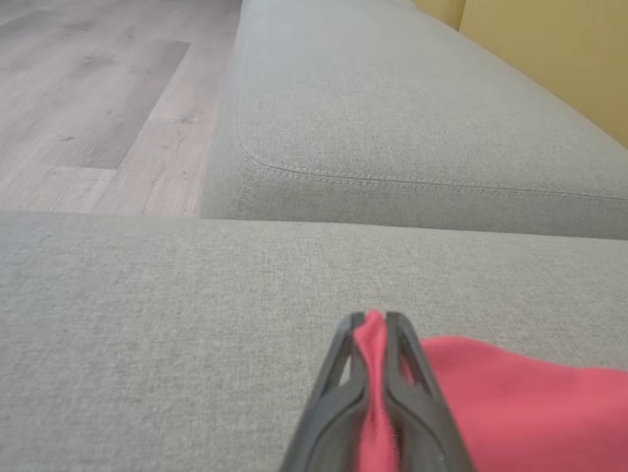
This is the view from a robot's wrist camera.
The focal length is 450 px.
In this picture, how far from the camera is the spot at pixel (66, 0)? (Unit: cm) Looks like 254.7cm.
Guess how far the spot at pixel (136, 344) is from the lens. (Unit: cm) About 19.1cm from the camera.
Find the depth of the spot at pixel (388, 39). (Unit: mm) The camera is 841mm from the spot at pixel (388, 39).
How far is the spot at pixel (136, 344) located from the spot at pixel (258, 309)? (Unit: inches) I get 2.1in.
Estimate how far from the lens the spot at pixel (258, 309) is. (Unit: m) Somewhere near 0.213m.
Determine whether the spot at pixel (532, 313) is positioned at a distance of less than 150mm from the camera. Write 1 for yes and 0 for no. 0
